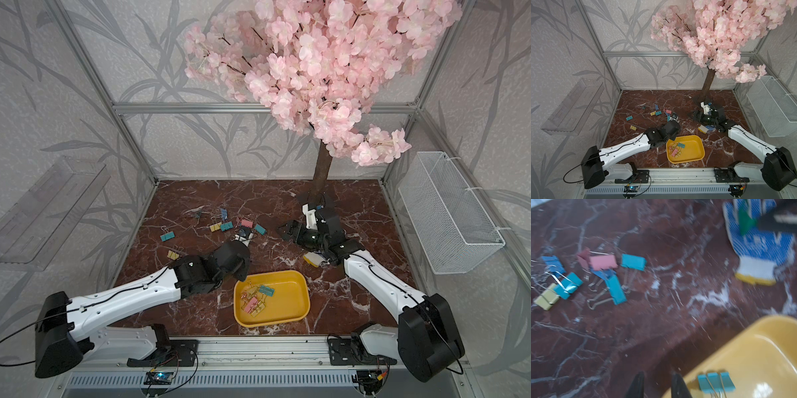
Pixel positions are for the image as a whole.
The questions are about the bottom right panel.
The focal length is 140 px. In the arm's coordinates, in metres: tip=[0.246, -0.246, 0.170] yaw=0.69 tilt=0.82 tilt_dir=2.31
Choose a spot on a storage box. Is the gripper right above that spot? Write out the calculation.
Storage box: pixel (783, 350)
Where the gripper would land: (662, 366)
Offset right in the picture ~ 0.203 m
Offset up in the picture ~ 0.023 m
Picture right, in the arm's axes = (cos(yaw), sin(yaw)) = (cos(0.69), sin(0.69)) = (0.771, 0.637)
Picture up, in the arm's axes = (-sin(yaw), cos(yaw)) = (-0.637, 0.771)
Move = offset right * picture right + offset up * picture up = 0.203 * (0.771, 0.637) + 0.023 * (-0.637, 0.771) = (0.142, 0.147) m
Goal = tip + move = (0.246, -0.246) + (0.142, 0.147) = (0.388, -0.099) m
Length of the move = sqrt(0.142**2 + 0.147**2) = 0.204 m
Lined up (within 0.02 m)? 0.204 >= 0.02, so no
